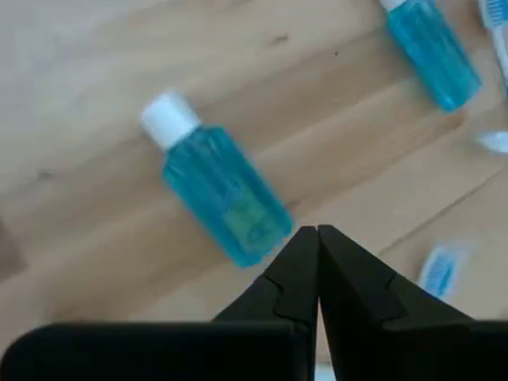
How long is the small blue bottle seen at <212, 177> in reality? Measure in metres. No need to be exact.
approx. 0.09 meters
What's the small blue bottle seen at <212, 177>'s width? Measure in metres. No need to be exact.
approx. 0.04 meters
